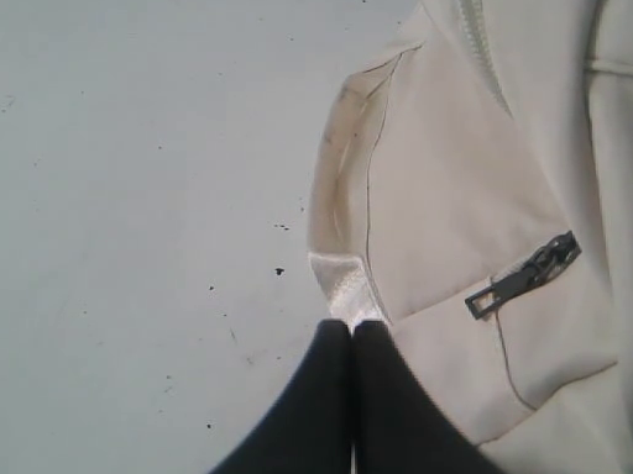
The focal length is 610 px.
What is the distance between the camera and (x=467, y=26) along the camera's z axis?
0.15 m

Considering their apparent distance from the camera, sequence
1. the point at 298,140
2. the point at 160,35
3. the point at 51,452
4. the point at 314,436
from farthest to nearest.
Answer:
the point at 160,35 > the point at 298,140 > the point at 51,452 > the point at 314,436

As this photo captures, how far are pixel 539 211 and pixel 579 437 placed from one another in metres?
0.08

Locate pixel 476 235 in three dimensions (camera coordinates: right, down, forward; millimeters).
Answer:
(59, -1, 220)

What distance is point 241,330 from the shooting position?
271 millimetres

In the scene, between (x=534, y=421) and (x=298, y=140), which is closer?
(x=534, y=421)

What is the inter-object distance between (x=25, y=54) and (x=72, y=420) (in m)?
0.34

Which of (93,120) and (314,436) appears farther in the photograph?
(93,120)

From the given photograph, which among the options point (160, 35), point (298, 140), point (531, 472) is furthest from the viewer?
point (160, 35)

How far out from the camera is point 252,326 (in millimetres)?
272

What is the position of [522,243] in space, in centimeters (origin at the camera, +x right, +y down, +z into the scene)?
(7.0, 0.2, 20.5)

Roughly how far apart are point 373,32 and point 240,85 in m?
0.11

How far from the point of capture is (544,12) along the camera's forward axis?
0.12 metres

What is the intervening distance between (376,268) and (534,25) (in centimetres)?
13.3

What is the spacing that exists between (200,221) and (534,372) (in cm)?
19.8

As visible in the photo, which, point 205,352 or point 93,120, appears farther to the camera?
point 93,120

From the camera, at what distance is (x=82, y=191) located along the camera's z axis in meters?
0.35

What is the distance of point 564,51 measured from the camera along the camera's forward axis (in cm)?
12.1

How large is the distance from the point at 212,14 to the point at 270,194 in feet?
0.77

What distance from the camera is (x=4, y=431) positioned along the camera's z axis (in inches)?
9.95

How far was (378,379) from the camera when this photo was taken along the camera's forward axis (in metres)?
0.09

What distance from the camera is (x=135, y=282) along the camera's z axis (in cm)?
29.9

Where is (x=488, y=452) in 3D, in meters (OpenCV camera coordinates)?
(0.051, 0.064, 0.183)
